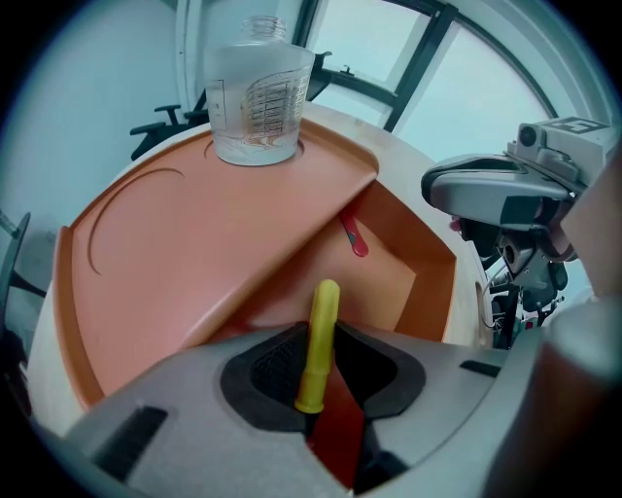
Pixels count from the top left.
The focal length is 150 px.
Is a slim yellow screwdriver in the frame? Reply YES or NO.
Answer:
YES
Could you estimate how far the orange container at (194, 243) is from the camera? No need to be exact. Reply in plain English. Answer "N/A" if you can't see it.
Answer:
Approximately 6 cm.
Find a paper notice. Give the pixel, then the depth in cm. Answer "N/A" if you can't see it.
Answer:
N/A
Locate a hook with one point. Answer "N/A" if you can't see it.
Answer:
N/A
